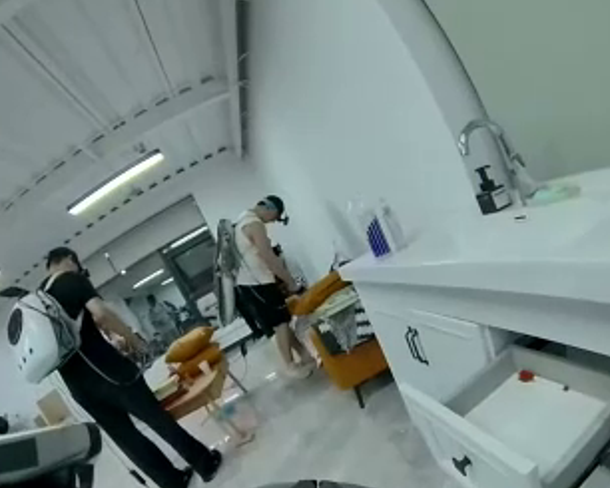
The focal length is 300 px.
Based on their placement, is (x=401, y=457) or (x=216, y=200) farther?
(x=216, y=200)

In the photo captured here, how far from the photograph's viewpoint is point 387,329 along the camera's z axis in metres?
0.978

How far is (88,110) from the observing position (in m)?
2.356

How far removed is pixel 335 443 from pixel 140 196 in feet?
13.800

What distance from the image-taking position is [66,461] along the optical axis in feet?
0.413

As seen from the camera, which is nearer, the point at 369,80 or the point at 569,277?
the point at 569,277

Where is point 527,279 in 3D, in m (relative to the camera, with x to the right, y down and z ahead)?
(0.271, 0.029, 0.316)

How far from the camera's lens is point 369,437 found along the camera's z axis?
1.155 m

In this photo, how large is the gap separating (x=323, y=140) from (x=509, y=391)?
1.842 meters

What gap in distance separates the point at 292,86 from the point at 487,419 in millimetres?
2202

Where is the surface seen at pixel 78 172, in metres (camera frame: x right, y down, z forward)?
(-2.242, -0.838, 2.766)

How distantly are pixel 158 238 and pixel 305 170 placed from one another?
2.629 meters

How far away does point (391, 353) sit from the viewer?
1.037 m

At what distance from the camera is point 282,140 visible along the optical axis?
284.0cm

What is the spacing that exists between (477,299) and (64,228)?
470.4cm

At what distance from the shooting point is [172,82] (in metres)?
2.740

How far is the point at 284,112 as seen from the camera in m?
2.449

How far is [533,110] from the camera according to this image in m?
0.824

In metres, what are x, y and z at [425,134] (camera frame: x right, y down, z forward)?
(0.442, -0.431, 1.118)

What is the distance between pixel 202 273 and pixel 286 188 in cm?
169.1

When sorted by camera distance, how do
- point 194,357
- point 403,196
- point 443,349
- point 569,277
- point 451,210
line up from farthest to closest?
1. point 194,357
2. point 403,196
3. point 451,210
4. point 443,349
5. point 569,277

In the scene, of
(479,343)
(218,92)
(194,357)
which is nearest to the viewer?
(479,343)

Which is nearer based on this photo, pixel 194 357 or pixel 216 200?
pixel 194 357
